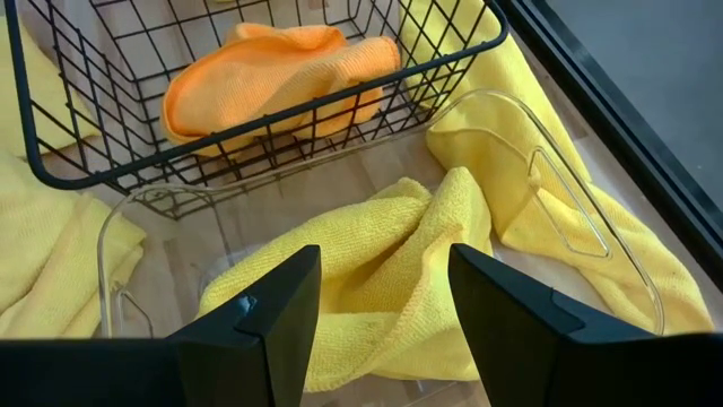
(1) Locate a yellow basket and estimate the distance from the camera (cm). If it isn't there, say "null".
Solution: null
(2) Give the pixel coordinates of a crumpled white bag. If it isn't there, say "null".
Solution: null
